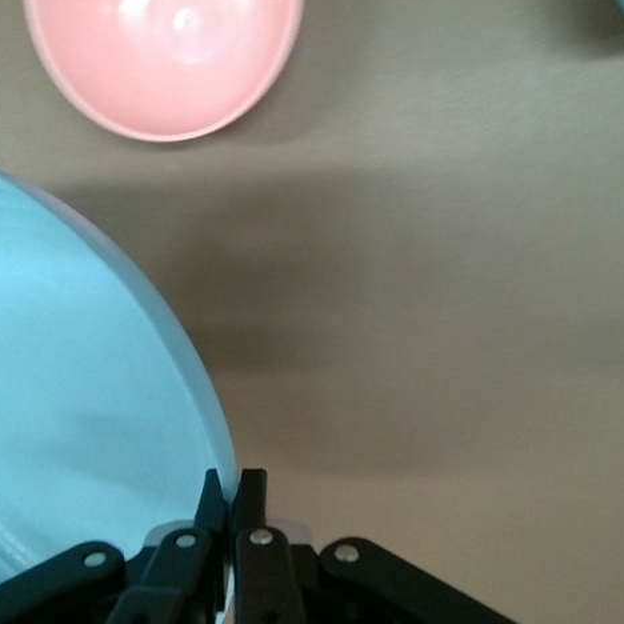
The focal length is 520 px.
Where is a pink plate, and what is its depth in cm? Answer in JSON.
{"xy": [163, 63], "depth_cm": 29.8}
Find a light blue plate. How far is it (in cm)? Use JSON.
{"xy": [32, 410], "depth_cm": 20.8}
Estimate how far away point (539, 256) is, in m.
0.305
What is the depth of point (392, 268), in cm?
32.0
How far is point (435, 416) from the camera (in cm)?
34.3
